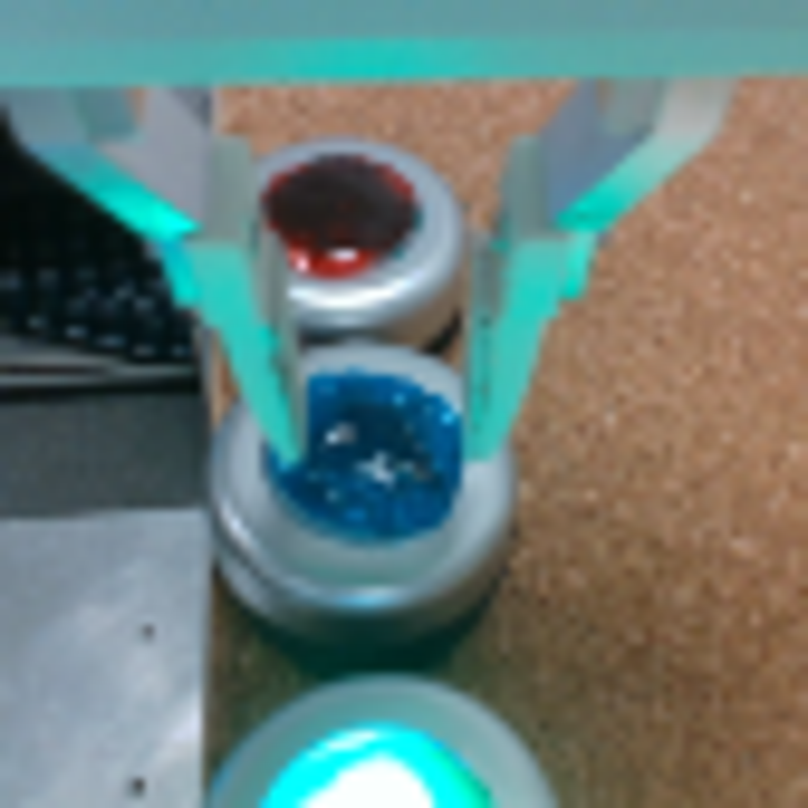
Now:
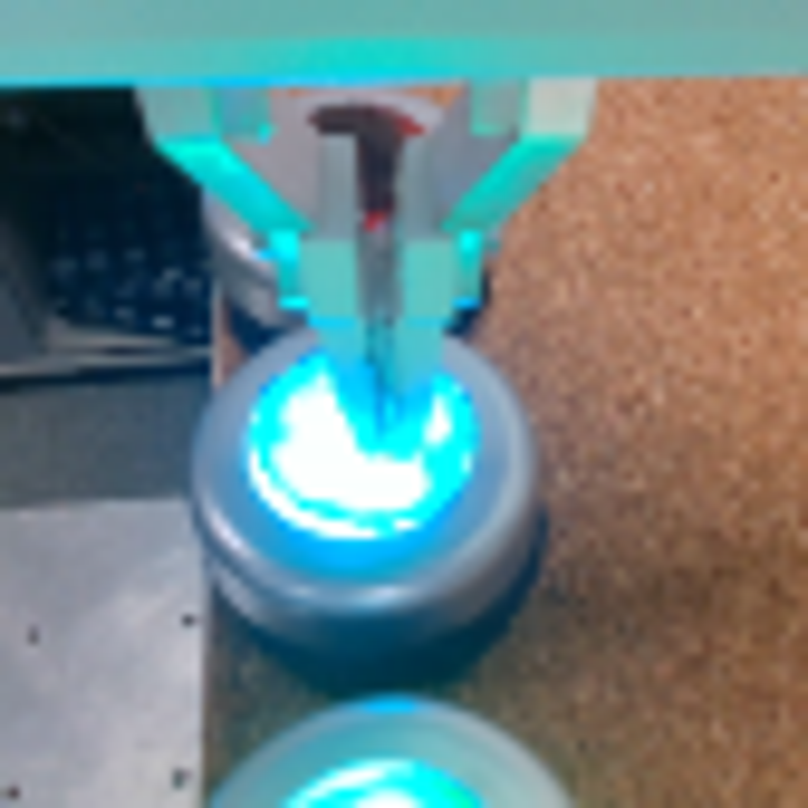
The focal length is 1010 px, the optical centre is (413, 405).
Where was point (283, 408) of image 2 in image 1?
moved
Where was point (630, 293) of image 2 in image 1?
[586, 329]
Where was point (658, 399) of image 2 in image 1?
[610, 423]
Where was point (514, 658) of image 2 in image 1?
[483, 648]
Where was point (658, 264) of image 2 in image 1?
[611, 304]
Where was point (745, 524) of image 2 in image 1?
[685, 533]
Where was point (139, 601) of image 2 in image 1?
[98, 614]
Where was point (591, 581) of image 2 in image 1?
[551, 582]
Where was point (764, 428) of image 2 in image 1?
[701, 450]
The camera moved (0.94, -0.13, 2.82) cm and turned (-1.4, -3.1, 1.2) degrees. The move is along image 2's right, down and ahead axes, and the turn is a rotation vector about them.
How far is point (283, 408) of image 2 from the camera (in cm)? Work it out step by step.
Match in image 1: it moved, so can't triangulate
Estimated depth ≈ 18.5 cm
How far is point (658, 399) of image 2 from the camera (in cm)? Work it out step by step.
Match in image 1: (610, 423)
Lens distortion: small
Corrected for the turn = (610, 423) rotated by (1.4, 3.1, -1.2) degrees = (667, 394)
Shift in x = 667 − 658 = 9 px, too small to triangulate
Estimated depth ≈ 24.0 cm
